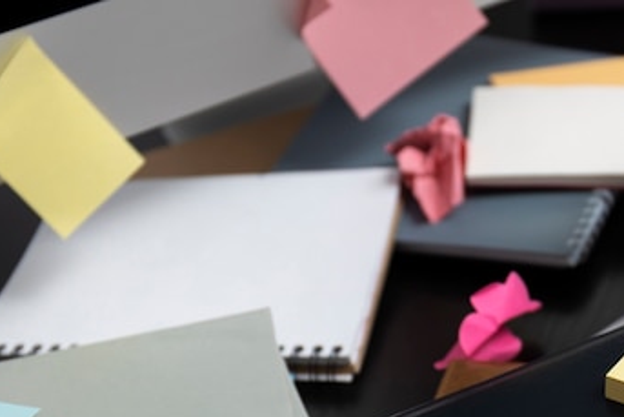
Longest visible extent of the pink sticky note @ (x=433, y=164)?
around 4.1 cm

Tell me the distance from the viewpoint to the pink sticky note @ (x=433, y=164).
It's 77.0 cm away.

If I'm looking through this camera, how far away is the notebook spiral binding @ (x=291, y=355)?
Roughly 69.8 cm from the viewpoint.

